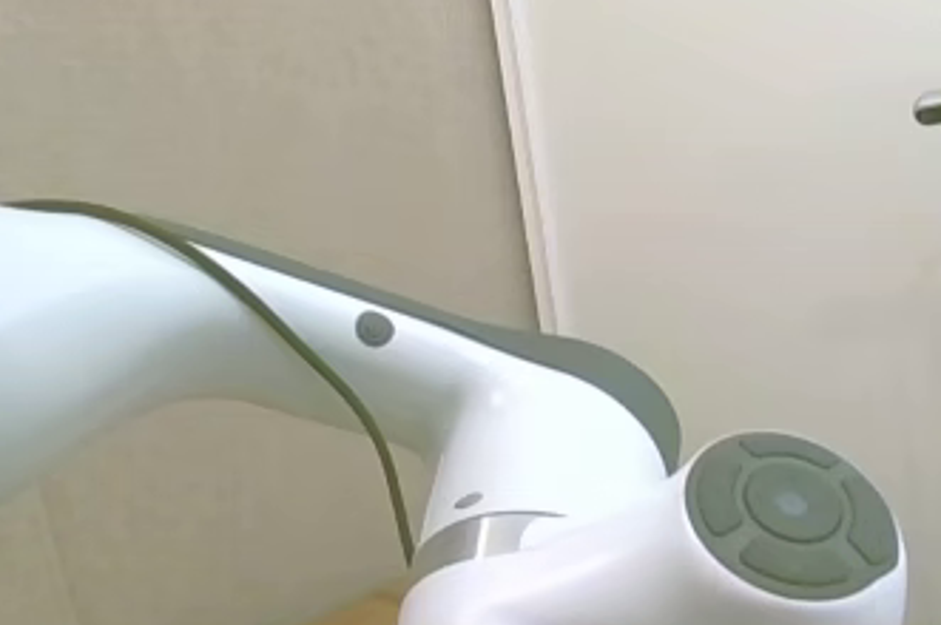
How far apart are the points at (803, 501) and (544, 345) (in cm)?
14.2
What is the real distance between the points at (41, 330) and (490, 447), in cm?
15.5
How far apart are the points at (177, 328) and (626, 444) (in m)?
0.164
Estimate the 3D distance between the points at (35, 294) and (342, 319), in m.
0.110
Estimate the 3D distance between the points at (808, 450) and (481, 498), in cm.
11.7
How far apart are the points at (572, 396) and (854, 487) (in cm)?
12.2
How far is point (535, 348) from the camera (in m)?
0.445
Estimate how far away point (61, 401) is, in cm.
33.4
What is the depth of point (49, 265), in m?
0.337
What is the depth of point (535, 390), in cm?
42.9
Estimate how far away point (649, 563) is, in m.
0.350
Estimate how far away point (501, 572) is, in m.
0.368
